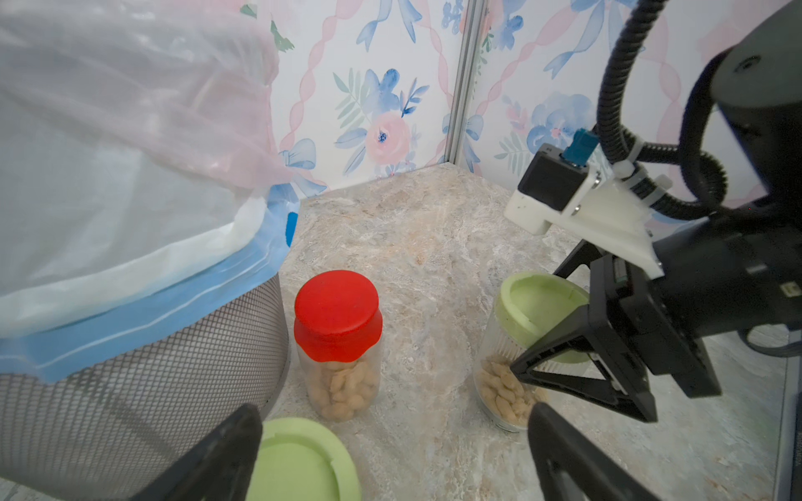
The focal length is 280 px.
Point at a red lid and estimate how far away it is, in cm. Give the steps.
Location: (338, 315)
Edge pixels: (338, 270), (338, 361)
Apparent size = 361 − 270 = 91 px
True size ≈ 6.9 cm
Distance from the camera = focal length × true size ÷ apparent size = 280 × 6.9 ÷ 91 = 21.2 cm
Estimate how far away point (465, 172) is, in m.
0.77
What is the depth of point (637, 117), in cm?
51.8
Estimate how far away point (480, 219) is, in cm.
57.5
